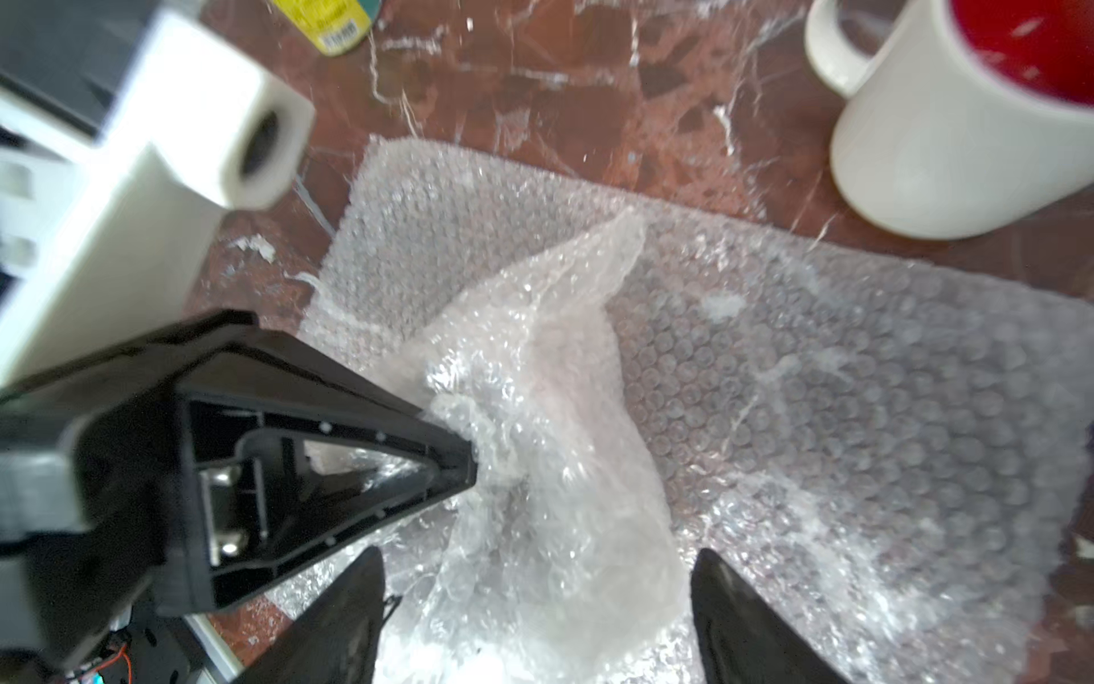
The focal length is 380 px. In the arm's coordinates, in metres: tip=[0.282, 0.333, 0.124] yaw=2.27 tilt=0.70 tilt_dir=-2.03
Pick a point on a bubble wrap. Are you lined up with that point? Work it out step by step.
Bubble wrap: pixel (856, 400)
Going straight down, the gripper lands at: (606, 485)
Offset right in the picture ≈ 0.114 m
Offset up in the picture ≈ 0.041 m
Picture right, in the arm's axes = (cos(yaw), sin(yaw)) = (cos(2.27), sin(2.27)) = (-0.644, 0.765)
Picture up, in the arm's axes = (-sin(yaw), cos(yaw)) = (-0.765, -0.644)
Move = offset right * picture right + offset up * picture up = 0.114 * (-0.644, 0.765) + 0.041 * (-0.765, -0.644) = (-0.105, 0.061) m
New position = tip + move = (0.282, 0.333) + (-0.105, 0.061) = (0.177, 0.394) m
Distance to move = sqrt((-0.105)^2 + 0.061^2) = 0.121 m
Lined up (within 0.02 m)? 0.121 >= 0.02, so no
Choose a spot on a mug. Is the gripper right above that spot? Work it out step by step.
Mug: pixel (955, 150)
Going straight down, the gripper lands at: (606, 485)
Offset right in the picture ≈ 0.127 m
Offset up in the picture ≈ 0.115 m
Picture right, in the arm's axes = (cos(yaw), sin(yaw)) = (cos(2.27), sin(2.27)) = (-0.644, 0.765)
Picture up, in the arm's axes = (-sin(yaw), cos(yaw)) = (-0.765, -0.644)
Move = offset right * picture right + offset up * picture up = 0.127 * (-0.644, 0.765) + 0.115 * (-0.765, -0.644) = (-0.170, 0.023) m
New position = tip + move = (0.282, 0.333) + (-0.170, 0.023) = (0.112, 0.356) m
Distance to move = sqrt((-0.170)^2 + 0.023^2) = 0.172 m
Lined up (within 0.02 m)? 0.172 >= 0.02, so no
